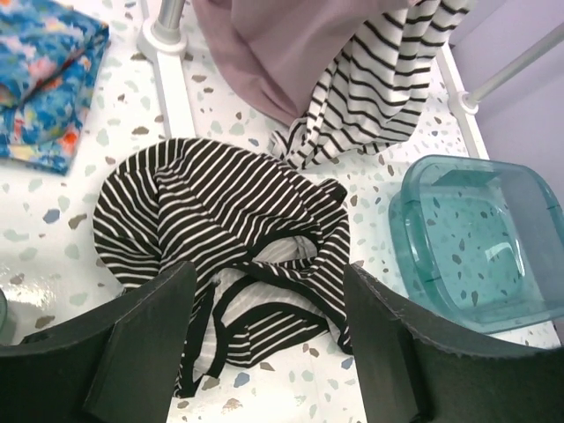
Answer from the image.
Prompt: Please say distance from gripper finger tip until the bold-striped garment at [261, 231].
(A) 38 mm
(B) 116 mm
(C) 66 mm
(D) 204 mm
Response: D

Prompt: Measure the sideways offset of the blue floral cloth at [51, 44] from the jaws.
(A) left 224 mm
(B) right 224 mm
Response: A

Prompt: how far in front of the tool tip is the blue floral cloth, along the approach
(A) 452 mm
(B) 755 mm
(C) 271 mm
(D) 162 mm
Response: C

